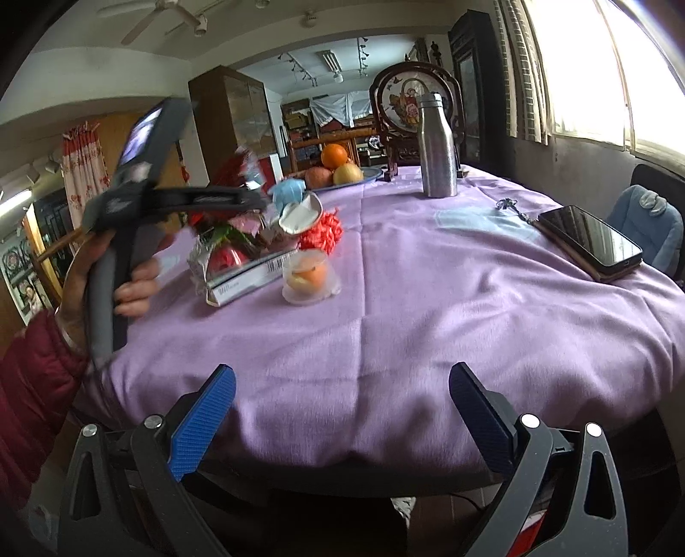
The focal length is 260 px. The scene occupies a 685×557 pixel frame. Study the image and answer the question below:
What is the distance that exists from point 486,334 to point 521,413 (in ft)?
0.182

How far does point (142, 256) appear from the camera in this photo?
0.543 feet

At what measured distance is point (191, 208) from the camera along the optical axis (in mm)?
178

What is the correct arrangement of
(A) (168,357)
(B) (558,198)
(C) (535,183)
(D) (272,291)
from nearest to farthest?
(A) (168,357) → (D) (272,291) → (B) (558,198) → (C) (535,183)

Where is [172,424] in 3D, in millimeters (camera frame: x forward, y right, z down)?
(67, -58, 45)

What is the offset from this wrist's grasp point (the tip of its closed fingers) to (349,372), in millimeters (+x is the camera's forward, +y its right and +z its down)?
(15, 1, 10)

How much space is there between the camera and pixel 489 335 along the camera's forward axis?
14.5cm

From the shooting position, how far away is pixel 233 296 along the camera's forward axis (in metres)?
0.257

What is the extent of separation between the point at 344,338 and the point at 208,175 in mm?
2800

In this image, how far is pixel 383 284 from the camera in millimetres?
238

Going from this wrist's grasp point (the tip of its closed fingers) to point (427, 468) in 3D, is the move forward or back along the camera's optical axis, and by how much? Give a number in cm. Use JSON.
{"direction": "back", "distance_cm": 2.4}

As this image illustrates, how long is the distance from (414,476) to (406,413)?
4.1 cm

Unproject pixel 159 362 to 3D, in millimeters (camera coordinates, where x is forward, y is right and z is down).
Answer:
(173, -154, 59)

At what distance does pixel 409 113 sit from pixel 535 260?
599 millimetres

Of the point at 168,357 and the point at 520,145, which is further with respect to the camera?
the point at 520,145

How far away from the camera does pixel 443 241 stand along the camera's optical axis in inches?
11.64

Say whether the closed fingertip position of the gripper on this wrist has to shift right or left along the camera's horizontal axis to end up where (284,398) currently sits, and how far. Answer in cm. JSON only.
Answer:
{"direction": "left", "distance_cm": 3.5}

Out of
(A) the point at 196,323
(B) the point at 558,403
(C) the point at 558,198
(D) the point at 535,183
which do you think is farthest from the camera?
(D) the point at 535,183

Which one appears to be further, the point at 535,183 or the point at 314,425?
the point at 535,183

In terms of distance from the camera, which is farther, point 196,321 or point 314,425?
point 196,321

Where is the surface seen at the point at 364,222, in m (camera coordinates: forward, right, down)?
(0.400, 0.030, -0.105)

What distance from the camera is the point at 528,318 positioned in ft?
0.494

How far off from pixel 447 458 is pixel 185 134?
10.093 feet

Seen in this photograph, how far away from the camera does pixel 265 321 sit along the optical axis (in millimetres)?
218

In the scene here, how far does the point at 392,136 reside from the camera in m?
0.658

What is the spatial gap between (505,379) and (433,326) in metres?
0.059

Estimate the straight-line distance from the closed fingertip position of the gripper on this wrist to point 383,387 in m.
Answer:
0.024
